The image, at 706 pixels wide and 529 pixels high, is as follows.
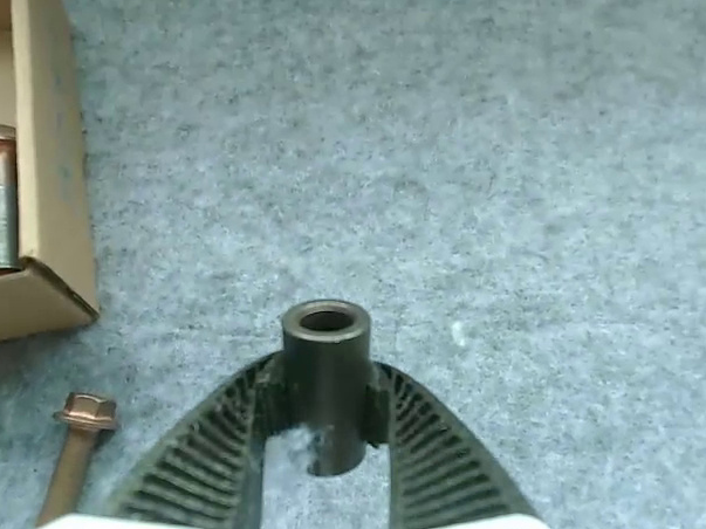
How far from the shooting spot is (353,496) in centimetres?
17.2

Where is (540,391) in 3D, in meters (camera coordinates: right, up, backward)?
(0.065, -0.044, -0.182)

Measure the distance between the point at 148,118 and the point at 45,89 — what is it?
1.79 inches

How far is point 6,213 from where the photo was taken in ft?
0.620

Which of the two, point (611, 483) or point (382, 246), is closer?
point (611, 483)

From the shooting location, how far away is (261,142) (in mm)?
222

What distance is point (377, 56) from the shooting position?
23.7 cm

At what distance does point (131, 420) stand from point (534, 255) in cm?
15.7

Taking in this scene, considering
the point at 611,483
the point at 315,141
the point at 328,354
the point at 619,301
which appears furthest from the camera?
the point at 315,141

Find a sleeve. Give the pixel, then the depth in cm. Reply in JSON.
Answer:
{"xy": [323, 342], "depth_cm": 10.4}

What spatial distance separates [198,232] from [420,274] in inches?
3.48

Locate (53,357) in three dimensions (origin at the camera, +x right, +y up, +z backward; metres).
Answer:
(-0.108, -0.034, -0.192)

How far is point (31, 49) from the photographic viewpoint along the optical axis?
18.1 cm

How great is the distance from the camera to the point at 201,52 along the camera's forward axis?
241 millimetres

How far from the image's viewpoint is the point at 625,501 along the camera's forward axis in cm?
16.9

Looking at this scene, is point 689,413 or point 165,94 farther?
point 165,94

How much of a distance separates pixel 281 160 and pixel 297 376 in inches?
5.10

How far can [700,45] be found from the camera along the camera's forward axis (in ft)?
0.766
